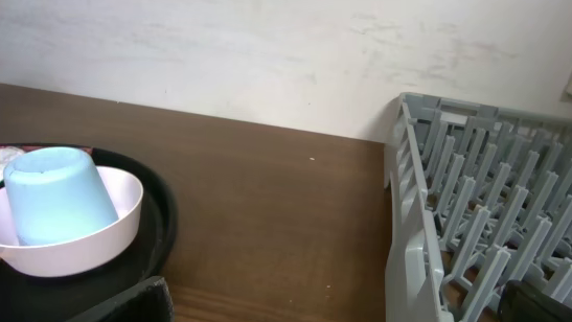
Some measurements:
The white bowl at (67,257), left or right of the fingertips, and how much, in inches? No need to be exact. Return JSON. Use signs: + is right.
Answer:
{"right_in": -8}
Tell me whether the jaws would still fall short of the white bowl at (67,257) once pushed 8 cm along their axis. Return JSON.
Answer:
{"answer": true}
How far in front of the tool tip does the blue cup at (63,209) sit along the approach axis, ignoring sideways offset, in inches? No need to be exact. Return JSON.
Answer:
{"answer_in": 6}
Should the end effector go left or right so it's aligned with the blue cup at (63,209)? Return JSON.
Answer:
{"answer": "left"}
